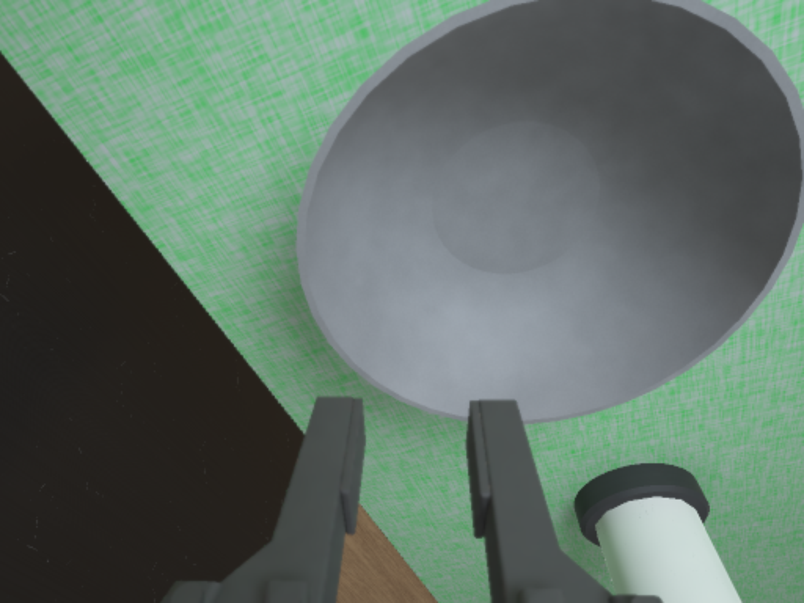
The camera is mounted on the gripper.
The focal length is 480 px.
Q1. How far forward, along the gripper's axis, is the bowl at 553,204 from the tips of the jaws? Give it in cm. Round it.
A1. 13 cm forward.

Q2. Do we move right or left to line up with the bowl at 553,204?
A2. Easy: right.

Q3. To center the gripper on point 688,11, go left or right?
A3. Confirmed: right.

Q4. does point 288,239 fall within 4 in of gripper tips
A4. No

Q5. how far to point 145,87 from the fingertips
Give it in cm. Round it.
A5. It measures 17 cm.

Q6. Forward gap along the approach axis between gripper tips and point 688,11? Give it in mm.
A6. It's 72 mm.

